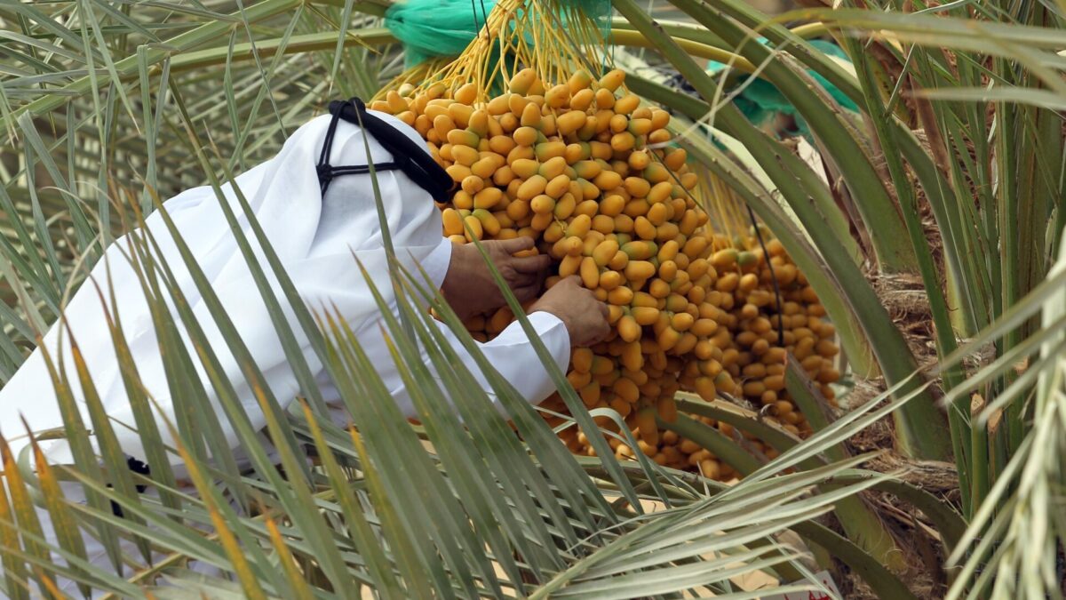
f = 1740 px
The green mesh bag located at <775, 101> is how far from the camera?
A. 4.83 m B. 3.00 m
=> B.
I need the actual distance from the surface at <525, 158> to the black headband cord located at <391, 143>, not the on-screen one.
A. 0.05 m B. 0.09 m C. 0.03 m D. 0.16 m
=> D.
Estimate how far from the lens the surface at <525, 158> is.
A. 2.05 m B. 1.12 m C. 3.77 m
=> A.
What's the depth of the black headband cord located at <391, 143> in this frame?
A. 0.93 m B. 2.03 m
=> B.
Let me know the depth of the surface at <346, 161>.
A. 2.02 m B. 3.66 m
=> A.
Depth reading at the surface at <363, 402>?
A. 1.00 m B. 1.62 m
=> B.
